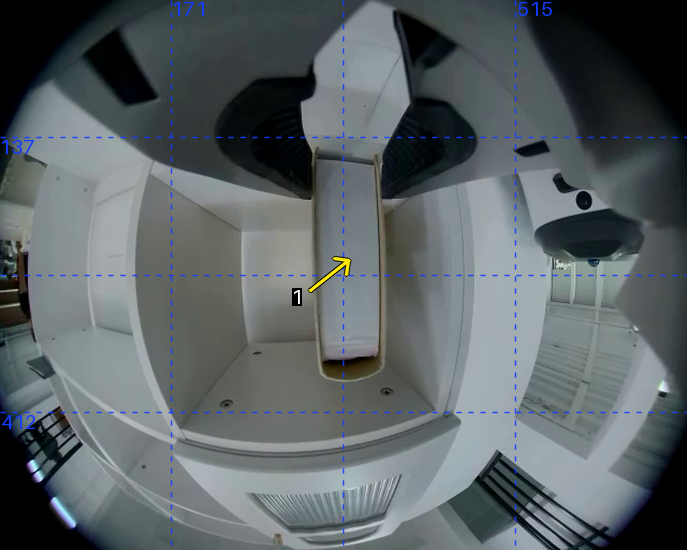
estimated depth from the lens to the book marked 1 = 0.100 metres.
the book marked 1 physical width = 0.046 metres.
